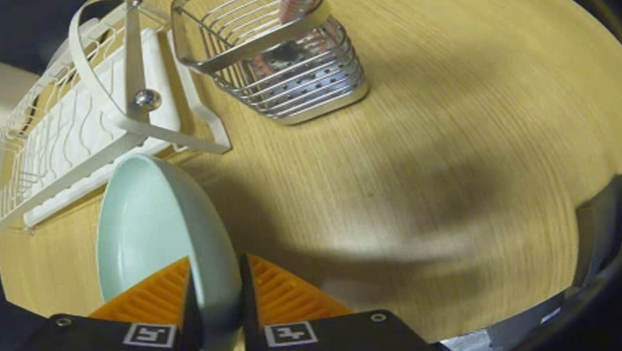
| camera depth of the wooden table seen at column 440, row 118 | 18 cm |
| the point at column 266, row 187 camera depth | 21 cm |
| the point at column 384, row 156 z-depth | 19 cm |
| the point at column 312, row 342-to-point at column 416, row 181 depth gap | 10 cm |
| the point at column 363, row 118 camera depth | 20 cm |
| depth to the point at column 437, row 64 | 19 cm |
